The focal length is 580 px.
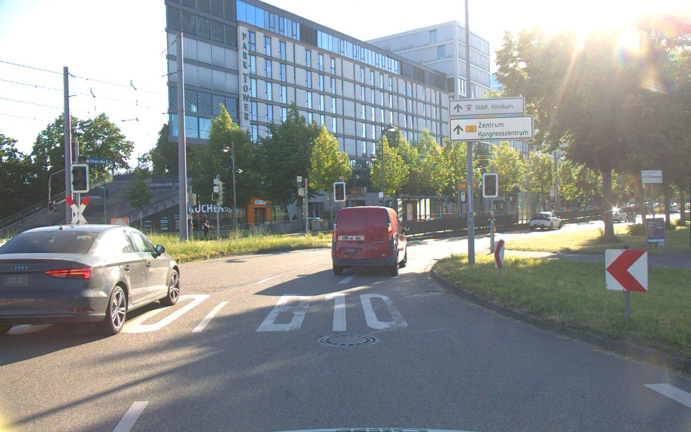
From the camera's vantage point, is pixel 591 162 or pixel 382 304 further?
pixel 591 162

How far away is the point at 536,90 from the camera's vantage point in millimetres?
23551

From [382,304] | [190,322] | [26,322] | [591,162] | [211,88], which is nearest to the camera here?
[26,322]

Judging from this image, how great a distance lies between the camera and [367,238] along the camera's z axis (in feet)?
48.4

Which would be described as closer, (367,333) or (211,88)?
(367,333)

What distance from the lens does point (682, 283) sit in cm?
1214

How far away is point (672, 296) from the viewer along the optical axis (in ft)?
32.2

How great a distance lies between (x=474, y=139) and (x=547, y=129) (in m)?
8.81

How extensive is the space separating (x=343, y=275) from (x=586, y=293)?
7023 millimetres

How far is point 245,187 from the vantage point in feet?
186

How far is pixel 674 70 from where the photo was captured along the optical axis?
835 inches

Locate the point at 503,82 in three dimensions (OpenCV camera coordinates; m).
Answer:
(6.41, -5.21, 24.40)

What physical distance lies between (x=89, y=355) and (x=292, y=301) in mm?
4757

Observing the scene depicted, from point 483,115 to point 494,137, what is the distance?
28.9 inches

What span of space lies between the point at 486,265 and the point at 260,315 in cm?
816

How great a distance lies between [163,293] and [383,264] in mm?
6290

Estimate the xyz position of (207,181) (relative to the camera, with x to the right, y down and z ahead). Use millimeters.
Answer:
(-13153, -2726, 53269)

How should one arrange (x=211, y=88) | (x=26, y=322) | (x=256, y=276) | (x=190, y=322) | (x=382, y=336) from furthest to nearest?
(x=211, y=88) > (x=256, y=276) > (x=190, y=322) > (x=382, y=336) > (x=26, y=322)

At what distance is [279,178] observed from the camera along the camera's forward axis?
201ft

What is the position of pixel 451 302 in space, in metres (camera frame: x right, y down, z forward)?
(1.79, 1.55, 10.44)

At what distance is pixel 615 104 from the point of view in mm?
24975

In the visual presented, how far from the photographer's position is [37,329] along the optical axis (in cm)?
648
